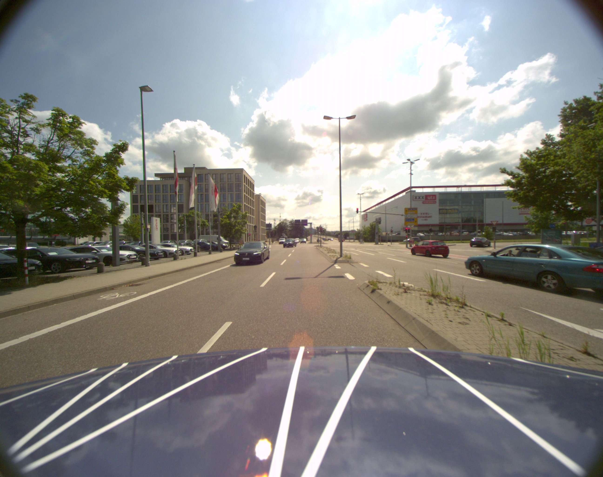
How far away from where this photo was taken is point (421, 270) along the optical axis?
1076 centimetres

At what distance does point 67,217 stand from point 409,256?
21948 millimetres

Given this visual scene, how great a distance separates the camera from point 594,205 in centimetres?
1768

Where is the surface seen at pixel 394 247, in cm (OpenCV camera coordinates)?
(1418, 105, 3261)

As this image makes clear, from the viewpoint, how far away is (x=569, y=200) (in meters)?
22.5

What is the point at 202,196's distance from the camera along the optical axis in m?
75.2

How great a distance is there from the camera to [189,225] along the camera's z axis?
142 feet

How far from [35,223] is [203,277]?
20.9 feet

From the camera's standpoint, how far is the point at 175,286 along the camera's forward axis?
8.30m

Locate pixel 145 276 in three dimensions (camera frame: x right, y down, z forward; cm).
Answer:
(-731, 166, 984)

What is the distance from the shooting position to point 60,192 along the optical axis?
873 centimetres

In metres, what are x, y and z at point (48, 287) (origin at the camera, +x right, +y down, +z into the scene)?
(-9.25, 1.67, 7.70)

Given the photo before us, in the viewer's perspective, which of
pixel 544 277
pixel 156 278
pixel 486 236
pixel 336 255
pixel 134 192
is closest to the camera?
pixel 544 277

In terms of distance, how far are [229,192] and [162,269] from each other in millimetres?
67741

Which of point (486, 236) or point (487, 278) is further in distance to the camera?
point (486, 236)

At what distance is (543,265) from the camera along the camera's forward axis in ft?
20.9

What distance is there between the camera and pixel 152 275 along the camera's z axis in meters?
10.2

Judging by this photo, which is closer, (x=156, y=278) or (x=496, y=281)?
(x=496, y=281)

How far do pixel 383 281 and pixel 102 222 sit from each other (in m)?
12.4

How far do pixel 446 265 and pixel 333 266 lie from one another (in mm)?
7435

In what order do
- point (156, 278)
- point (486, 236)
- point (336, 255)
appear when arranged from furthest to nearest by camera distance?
point (486, 236)
point (336, 255)
point (156, 278)

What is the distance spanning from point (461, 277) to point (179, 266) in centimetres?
1516

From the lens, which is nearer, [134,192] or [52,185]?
[52,185]
